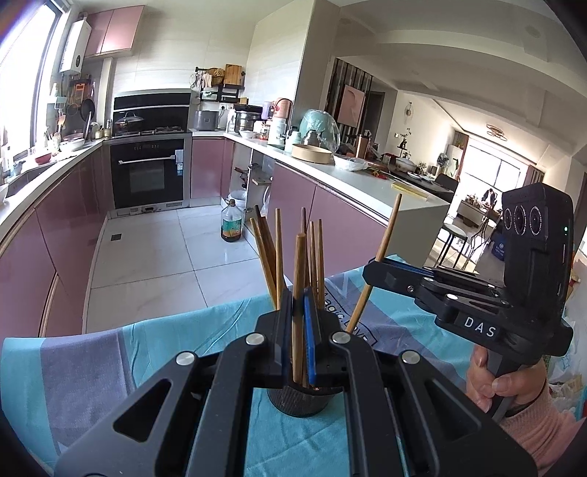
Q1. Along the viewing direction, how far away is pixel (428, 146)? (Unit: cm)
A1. Maybe 466.0 cm.

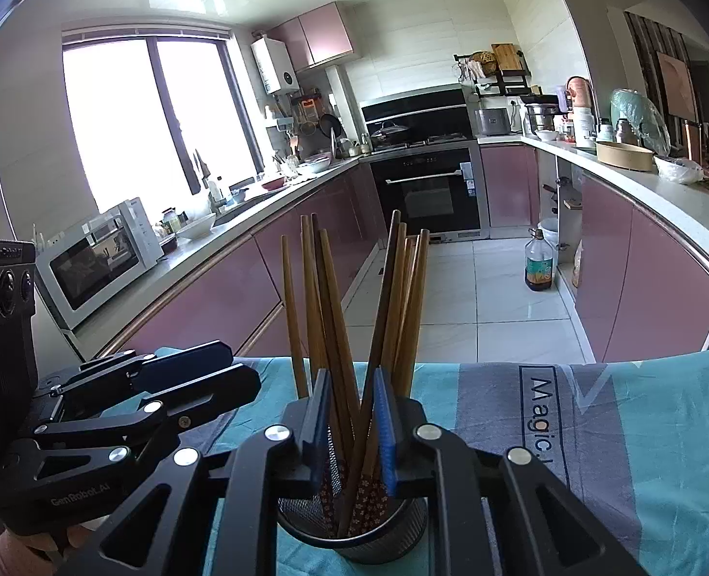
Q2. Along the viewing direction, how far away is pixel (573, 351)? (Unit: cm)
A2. Maybe 102.9 cm.

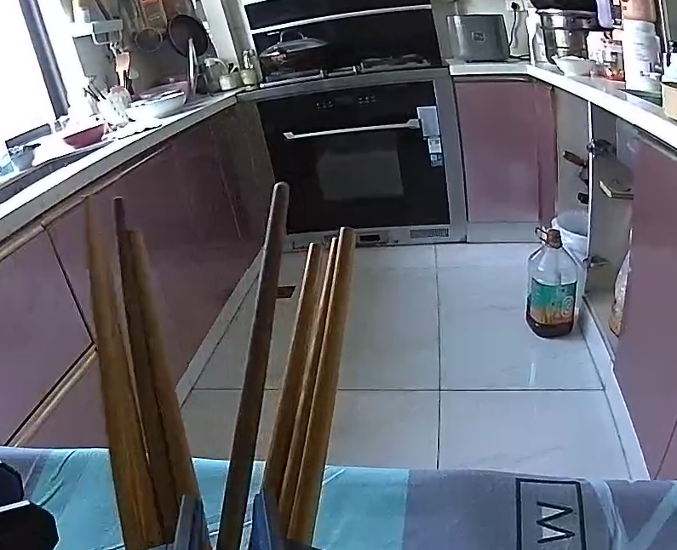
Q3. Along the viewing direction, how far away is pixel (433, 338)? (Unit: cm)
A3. Maybe 169.4 cm.

